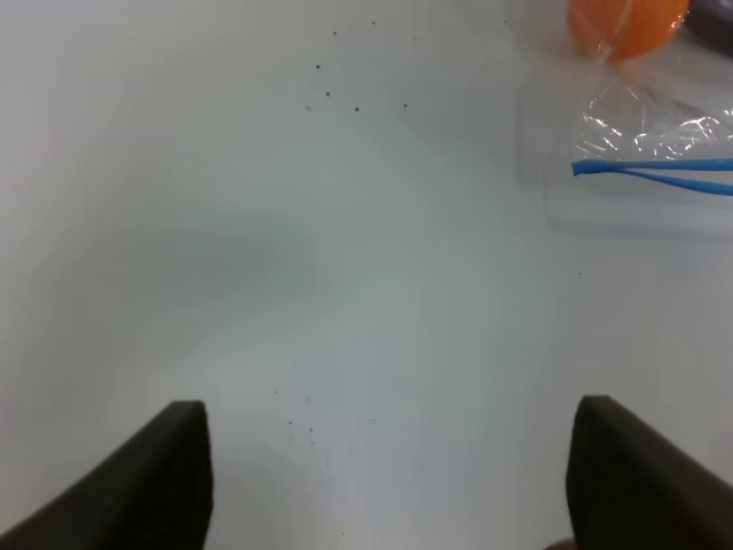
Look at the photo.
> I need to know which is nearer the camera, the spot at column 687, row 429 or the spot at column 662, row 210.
spot at column 687, row 429
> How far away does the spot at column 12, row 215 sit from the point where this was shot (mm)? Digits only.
412
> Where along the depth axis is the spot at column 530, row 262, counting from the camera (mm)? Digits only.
428
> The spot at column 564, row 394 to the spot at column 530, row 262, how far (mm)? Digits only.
85
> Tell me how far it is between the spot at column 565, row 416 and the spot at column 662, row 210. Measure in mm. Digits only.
165
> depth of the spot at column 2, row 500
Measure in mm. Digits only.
337
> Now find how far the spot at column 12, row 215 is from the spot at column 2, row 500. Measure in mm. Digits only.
165
